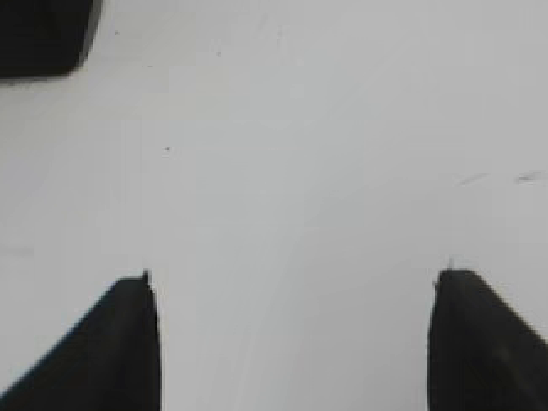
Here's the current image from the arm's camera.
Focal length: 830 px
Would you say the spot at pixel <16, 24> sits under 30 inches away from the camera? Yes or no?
yes
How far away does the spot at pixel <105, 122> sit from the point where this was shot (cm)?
40.8 centimetres
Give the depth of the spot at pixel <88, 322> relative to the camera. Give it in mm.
102 millimetres
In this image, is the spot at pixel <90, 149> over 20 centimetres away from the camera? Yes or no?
yes
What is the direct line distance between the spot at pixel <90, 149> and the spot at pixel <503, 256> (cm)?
19.9 centimetres
